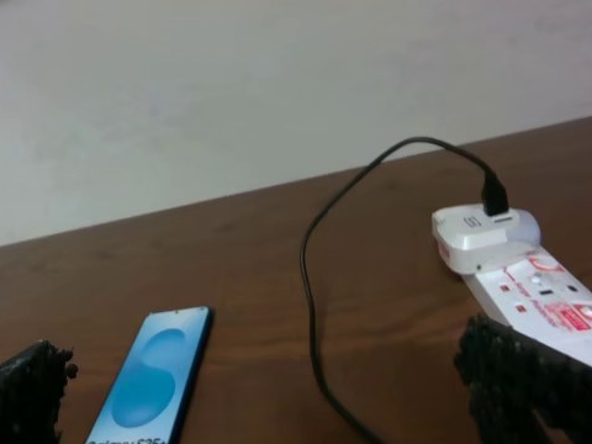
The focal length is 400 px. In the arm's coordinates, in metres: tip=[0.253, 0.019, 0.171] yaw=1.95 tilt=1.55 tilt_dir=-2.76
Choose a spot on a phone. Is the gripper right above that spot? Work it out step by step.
Phone: pixel (143, 412)
Going straight down, the gripper lands: below the picture
Gap right in the picture ≈ -0.124 m
Gap up in the picture ≈ 0.140 m
Picture right, in the arm's axes = (cos(yaw), sin(yaw)) = (cos(1.95), sin(1.95)) = (-0.370, 0.929)
Picture up, in the arm's axes = (-sin(yaw), cos(yaw)) = (-0.929, -0.370)
Move = gap right × picture right + gap up × picture up = -0.124 × (-0.370, 0.929) + 0.140 × (-0.929, -0.370) = (-0.084, -0.167) m
New position = tip + move = (0.253, 0.019) + (-0.084, -0.167) = (0.169, -0.148) m
Length of the move = √((-0.084)² + (-0.167)²) = 0.187 m
Lined up (within 0.02 m)? 0.187 ≥ 0.02, so no
